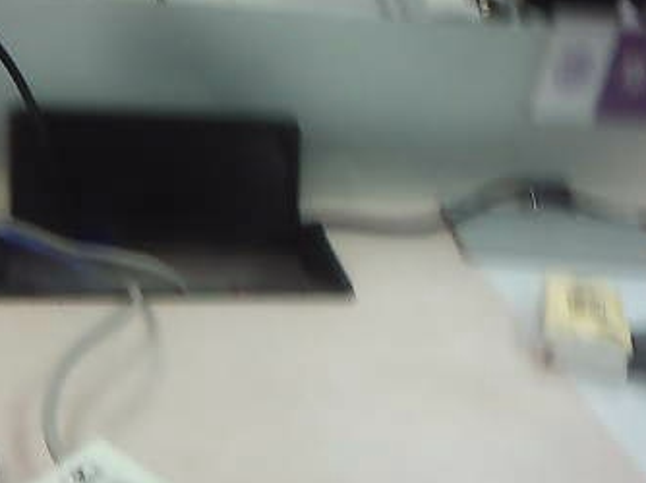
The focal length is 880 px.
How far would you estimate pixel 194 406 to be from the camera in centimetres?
50.5

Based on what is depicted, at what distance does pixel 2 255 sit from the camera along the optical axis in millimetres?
605

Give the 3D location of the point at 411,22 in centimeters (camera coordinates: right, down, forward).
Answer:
(6.9, -17.3, 69.9)

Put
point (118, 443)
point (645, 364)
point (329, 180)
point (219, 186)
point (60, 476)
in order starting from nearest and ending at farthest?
point (60, 476) < point (118, 443) < point (645, 364) < point (219, 186) < point (329, 180)

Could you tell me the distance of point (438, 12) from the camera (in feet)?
2.33

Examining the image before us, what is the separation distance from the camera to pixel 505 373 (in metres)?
0.59

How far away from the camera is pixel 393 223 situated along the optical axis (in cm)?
74.7

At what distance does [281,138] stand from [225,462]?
0.31 meters

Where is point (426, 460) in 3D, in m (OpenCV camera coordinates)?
(0.058, 0.124, 0.501)

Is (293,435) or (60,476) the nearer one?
(60,476)

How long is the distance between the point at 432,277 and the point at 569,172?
8.42 inches

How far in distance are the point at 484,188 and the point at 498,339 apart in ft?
0.71

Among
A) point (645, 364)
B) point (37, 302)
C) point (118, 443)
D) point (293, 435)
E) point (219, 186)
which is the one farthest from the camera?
point (219, 186)

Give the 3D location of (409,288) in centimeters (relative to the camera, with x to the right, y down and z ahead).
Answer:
(6.4, 3.5, 66.3)

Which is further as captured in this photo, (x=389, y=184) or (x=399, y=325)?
(x=389, y=184)

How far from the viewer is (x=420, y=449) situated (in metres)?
0.51

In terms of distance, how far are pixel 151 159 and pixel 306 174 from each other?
14.7cm

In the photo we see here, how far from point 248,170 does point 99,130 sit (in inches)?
4.72

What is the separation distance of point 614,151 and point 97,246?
0.47 meters

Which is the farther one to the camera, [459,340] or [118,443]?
[459,340]

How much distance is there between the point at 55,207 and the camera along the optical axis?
64.2 cm

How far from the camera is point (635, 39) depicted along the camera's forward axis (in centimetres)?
75.3

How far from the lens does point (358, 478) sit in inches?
18.91
